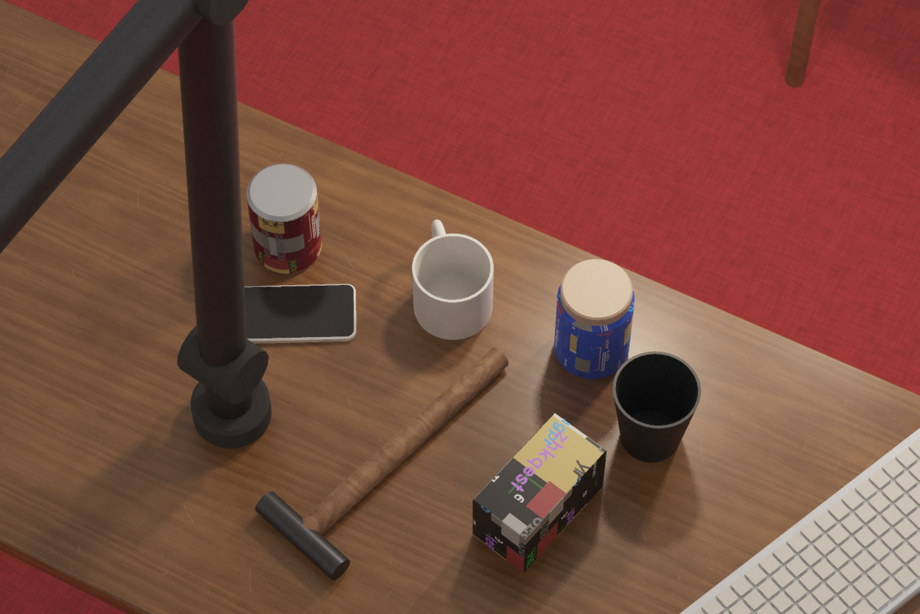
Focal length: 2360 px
[INFO] depth reading for the jar at pixel (594, 318): 2.4 metres
[INFO] depth reading for the mug at pixel (452, 285): 2.5 metres
[INFO] depth reading for the can at pixel (284, 218): 2.5 metres
[INFO] depth reading for the spot at (228, 306): 2.2 metres
